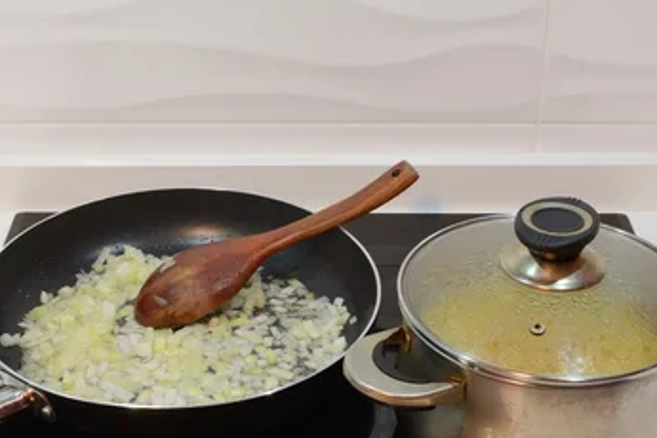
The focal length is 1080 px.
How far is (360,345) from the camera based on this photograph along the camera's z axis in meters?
0.78

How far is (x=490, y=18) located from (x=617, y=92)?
16cm

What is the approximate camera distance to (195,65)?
112 centimetres

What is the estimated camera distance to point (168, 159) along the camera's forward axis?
1159mm

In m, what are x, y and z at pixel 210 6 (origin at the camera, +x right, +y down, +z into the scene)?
(-0.12, -0.21, 1.09)

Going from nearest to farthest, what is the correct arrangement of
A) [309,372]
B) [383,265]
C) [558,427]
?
[558,427] → [309,372] → [383,265]

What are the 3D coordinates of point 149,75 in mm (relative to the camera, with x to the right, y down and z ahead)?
(-186, -149, 1117)

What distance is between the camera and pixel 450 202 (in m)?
1.20

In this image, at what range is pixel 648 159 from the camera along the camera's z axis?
3.90ft

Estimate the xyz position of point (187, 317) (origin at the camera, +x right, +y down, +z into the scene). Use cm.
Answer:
(-13, 9, 98)

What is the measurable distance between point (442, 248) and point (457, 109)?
340 millimetres

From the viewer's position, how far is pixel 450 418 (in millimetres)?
762

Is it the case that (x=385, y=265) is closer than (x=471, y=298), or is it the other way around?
(x=471, y=298)

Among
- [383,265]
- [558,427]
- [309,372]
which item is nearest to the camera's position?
[558,427]

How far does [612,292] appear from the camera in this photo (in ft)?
2.59

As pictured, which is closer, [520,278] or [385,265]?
[520,278]

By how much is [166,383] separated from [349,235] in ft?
0.83

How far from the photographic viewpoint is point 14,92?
3.66ft

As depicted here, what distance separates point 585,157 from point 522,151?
0.22 feet

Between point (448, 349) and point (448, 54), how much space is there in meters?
0.47

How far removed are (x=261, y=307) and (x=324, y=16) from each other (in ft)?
1.00

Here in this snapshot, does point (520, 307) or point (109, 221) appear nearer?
point (520, 307)

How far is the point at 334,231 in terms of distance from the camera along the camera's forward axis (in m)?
1.06
